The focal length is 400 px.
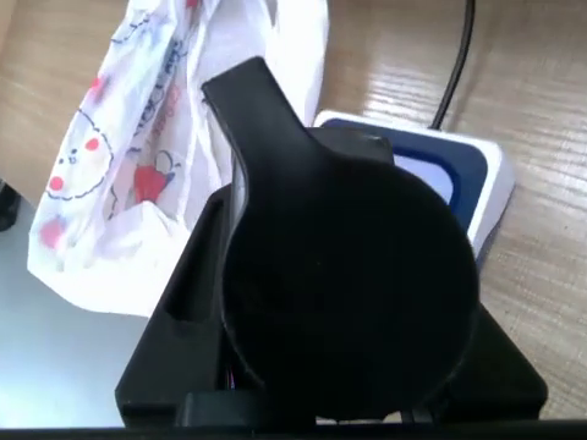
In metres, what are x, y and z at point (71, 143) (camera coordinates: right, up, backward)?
(-0.186, 0.064, -0.320)

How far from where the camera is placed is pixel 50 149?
473 mm

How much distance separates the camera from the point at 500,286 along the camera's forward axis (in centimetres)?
21.6

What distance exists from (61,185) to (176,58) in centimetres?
15.1

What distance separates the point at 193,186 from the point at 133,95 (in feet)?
0.312

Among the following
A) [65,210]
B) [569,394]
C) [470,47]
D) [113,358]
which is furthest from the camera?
[113,358]

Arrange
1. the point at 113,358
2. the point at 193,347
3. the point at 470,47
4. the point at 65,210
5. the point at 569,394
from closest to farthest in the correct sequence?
the point at 193,347 < the point at 569,394 < the point at 470,47 < the point at 65,210 < the point at 113,358

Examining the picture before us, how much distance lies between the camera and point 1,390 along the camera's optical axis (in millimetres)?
1712

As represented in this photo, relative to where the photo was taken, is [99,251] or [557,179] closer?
[557,179]

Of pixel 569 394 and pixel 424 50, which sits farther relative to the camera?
pixel 424 50

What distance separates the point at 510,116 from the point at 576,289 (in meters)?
0.095

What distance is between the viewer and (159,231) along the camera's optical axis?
0.330 metres

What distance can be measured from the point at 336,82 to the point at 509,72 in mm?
104

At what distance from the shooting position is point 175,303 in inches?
3.30

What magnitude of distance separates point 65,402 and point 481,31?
1784 millimetres

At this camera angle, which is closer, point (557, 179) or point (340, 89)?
point (557, 179)

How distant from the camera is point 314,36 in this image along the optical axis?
242mm

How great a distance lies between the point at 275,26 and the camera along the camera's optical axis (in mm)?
290

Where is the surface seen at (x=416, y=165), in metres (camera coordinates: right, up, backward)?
(0.053, 0.024, -0.178)

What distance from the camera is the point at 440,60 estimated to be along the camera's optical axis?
24.7 cm

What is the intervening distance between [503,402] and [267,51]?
282 millimetres

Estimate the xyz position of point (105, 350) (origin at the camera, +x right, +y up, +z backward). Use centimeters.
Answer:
(-68.5, -47.6, -140.5)

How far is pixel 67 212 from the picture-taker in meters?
0.318
